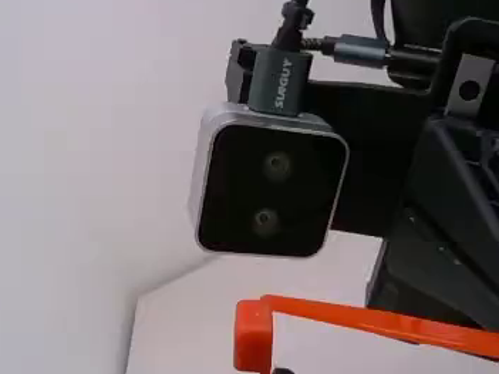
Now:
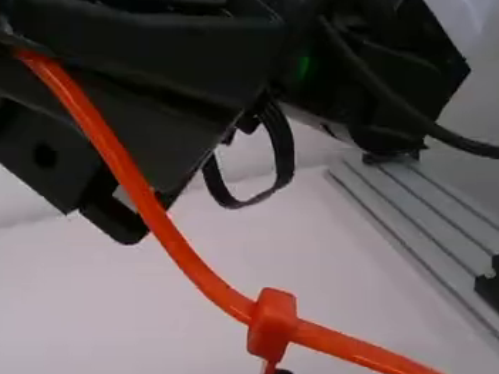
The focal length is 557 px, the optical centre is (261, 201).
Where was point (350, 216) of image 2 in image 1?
out of view
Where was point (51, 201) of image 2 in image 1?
moved
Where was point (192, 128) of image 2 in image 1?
moved
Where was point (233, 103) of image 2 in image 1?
moved
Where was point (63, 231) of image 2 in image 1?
hidden
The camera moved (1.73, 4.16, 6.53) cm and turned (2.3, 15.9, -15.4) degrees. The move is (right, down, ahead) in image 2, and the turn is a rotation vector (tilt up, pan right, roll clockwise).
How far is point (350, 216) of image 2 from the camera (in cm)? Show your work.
Match in image 1: out of view, so can't triangulate
Depth ≈ 79.0 cm
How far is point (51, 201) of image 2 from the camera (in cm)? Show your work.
Match in image 1: it moved, so can't triangulate
Depth ≈ 14.5 cm
